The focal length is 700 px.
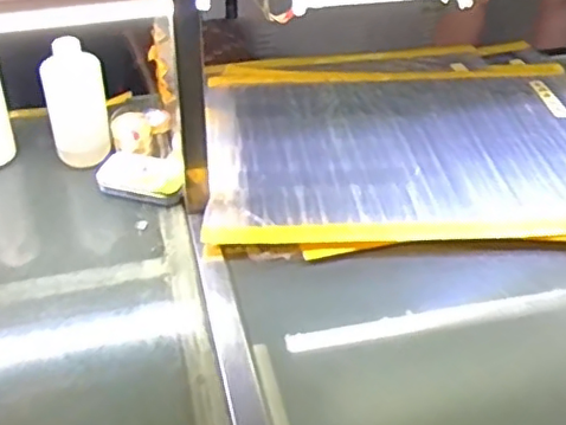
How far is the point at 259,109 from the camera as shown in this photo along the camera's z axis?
0.994m

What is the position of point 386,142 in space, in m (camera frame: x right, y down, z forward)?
(0.136, -0.095, 0.935)

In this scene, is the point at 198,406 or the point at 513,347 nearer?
the point at 198,406

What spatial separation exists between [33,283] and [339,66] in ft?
2.022

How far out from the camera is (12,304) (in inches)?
27.43

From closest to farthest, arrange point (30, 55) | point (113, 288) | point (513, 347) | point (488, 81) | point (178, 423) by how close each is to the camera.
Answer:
point (178, 423) < point (113, 288) < point (30, 55) < point (513, 347) < point (488, 81)

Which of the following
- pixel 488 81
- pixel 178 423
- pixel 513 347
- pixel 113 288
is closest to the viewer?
pixel 178 423

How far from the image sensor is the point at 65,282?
28.62 inches

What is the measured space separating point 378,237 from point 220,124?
0.955ft

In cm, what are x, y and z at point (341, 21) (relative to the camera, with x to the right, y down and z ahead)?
(15.9, -52.1, 187.4)

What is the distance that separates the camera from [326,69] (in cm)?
109.9

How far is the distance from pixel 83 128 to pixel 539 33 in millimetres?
1390

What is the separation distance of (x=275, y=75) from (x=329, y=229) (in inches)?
13.77

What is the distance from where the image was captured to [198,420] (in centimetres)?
61.7

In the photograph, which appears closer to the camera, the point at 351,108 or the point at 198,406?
the point at 198,406

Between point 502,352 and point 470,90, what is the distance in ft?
1.229

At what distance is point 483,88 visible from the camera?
105.8 cm

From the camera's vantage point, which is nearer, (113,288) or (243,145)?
(113,288)

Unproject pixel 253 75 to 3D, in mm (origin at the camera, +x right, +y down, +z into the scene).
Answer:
(-44, -210, 1046)

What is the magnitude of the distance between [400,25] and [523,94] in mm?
964

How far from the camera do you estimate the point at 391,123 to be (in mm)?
971

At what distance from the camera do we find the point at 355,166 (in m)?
0.885

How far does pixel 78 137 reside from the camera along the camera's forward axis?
33.44 inches
